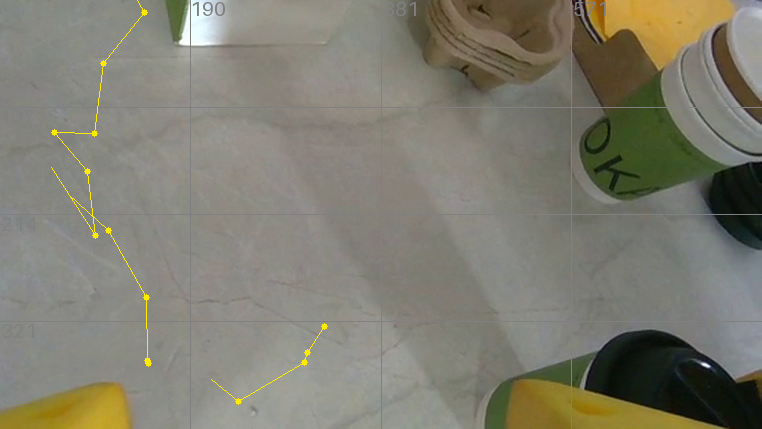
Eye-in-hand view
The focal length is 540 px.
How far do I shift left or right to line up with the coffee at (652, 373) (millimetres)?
right by 144 mm
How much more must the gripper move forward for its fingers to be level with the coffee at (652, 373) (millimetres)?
106 mm
